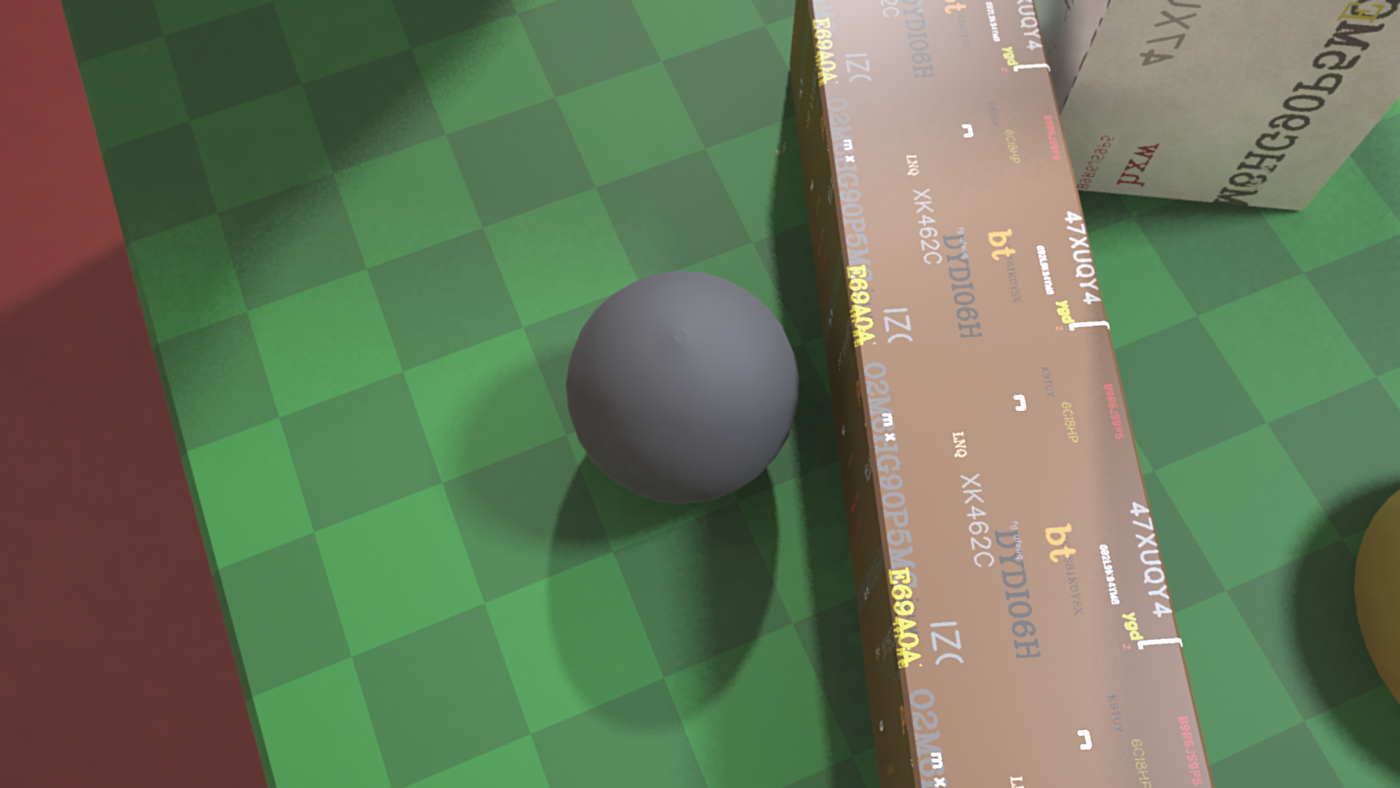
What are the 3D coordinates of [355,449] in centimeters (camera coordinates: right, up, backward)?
(-6.9, -1.1, -24.1)

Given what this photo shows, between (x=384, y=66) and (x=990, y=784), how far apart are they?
0.203m

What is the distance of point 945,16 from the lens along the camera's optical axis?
0.770 ft

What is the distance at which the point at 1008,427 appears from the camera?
0.201 metres

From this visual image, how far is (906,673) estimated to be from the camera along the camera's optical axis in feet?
0.607

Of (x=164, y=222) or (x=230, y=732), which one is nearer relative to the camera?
(x=164, y=222)

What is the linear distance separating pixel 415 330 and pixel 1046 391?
0.420 feet

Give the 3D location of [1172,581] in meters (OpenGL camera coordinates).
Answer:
(0.090, -0.036, -0.230)

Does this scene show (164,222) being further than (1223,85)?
Yes

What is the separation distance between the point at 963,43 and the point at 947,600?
0.358 ft

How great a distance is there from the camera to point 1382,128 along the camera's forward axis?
0.270 metres

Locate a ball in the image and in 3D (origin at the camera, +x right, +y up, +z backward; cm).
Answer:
[682,387], at (-0.3, 0.1, -20.1)

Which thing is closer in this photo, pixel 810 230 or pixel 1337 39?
pixel 1337 39

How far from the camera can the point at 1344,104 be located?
0.748 feet

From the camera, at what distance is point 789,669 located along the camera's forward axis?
0.224 metres

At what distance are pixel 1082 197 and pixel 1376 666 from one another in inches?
4.32

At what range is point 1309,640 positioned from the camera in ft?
0.739

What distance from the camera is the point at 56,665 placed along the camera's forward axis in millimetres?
933
